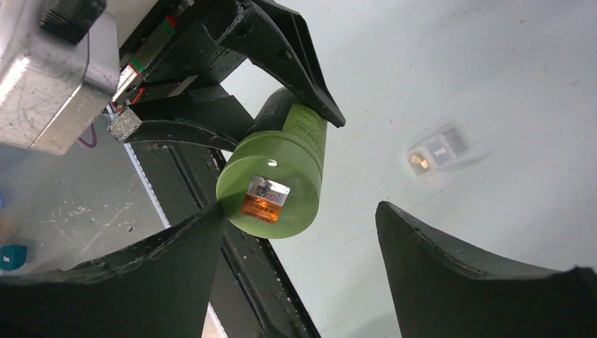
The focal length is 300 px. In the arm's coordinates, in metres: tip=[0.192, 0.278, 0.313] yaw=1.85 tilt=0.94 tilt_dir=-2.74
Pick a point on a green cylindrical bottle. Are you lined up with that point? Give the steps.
Green cylindrical bottle: pixel (268, 188)
Where the gripper would land if lowered straight down: (299, 205)
Error right in the image ≈ -0.010 m
Error up in the image ≈ 0.008 m
Image right, in the arm's axes = (cos(yaw), sin(yaw)) = (cos(1.85), sin(1.85)) = (-0.276, 0.961)
Image up, in the arm's axes = (-sin(yaw), cos(yaw)) = (-0.961, -0.276)
Move = error right * image right + error up * image up = -0.010 * (-0.276, 0.961) + 0.008 * (-0.961, -0.276) = (-0.005, -0.012) m
New position = tip + move = (0.192, 0.278) + (-0.005, -0.012) = (0.187, 0.266) m
Distance to move = sqrt((-0.005)^2 + (-0.012)^2) = 0.013 m
Lined up (within 0.02 m)? 0.013 < 0.02, so yes
